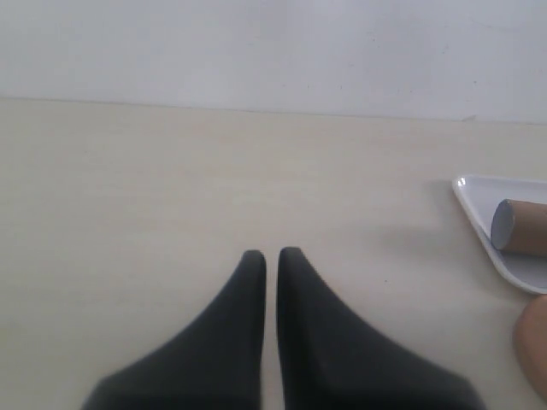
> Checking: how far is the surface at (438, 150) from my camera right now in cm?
Its depth is about 60.1 cm.
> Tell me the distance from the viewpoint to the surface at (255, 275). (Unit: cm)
Its depth is about 9.8 cm.
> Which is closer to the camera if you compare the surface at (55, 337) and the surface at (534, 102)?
That's the surface at (55, 337).
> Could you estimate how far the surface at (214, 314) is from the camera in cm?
Looks like 8.0 cm.
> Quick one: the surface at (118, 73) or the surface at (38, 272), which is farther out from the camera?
The surface at (118, 73), I'd say.
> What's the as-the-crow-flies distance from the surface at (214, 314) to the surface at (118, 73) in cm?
approx 65.6 cm
